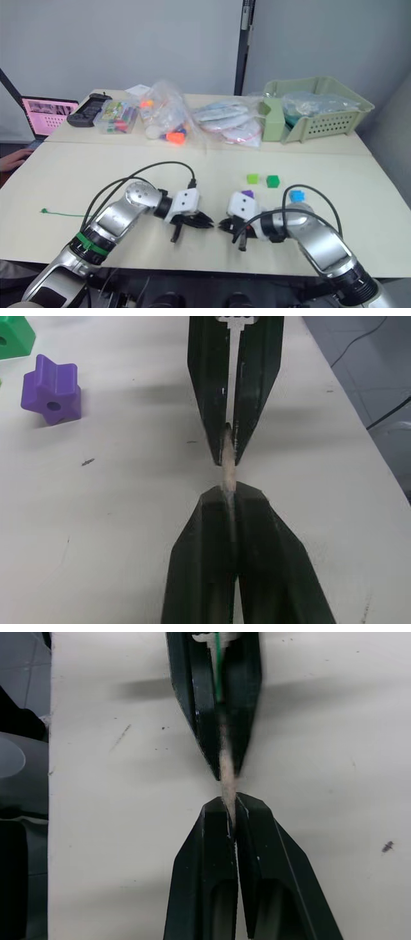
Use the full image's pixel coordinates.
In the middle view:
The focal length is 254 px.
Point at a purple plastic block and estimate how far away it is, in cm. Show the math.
Location: (51, 389)
Edges: (49, 424), (55, 363)
Apparent size = √((55 - 49)² + (424 - 363)²) = 61 px
Real size ≈ 3.9 cm
Distance from the camera = focal length × real size / apparent size = 254 × 3.9 / 61 = 16.2 cm
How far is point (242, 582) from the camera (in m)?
0.069
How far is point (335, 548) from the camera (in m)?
0.112
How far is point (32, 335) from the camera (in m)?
0.221
